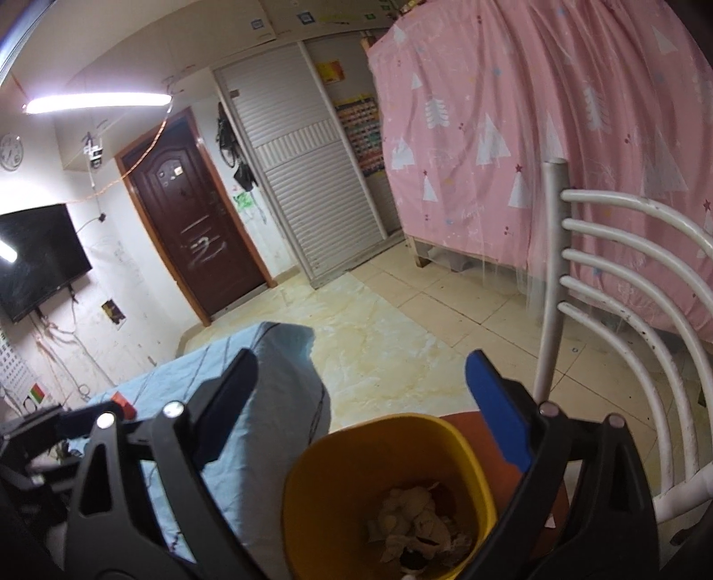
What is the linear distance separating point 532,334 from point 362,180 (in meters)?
1.69

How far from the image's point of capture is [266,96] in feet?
5.38

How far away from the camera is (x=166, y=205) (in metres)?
2.12

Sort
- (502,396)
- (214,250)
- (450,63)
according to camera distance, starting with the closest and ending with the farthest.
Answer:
(502,396), (450,63), (214,250)

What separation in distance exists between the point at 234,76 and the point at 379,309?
2028mm

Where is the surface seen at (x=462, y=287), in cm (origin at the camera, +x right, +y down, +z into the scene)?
(58.5, 3.6, 151.6)

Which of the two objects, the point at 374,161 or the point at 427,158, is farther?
the point at 374,161

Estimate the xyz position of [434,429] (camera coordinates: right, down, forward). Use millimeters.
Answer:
(82, 166, 268)

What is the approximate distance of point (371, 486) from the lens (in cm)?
34.1

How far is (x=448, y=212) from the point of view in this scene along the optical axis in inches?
52.94

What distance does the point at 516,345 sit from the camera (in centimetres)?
101.8

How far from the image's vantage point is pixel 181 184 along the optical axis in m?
2.14

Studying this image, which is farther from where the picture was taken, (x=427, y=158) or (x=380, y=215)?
(x=380, y=215)

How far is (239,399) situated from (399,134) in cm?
161.5

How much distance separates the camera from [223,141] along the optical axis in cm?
166.8

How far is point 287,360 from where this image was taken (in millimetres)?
369

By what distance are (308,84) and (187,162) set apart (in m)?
1.39
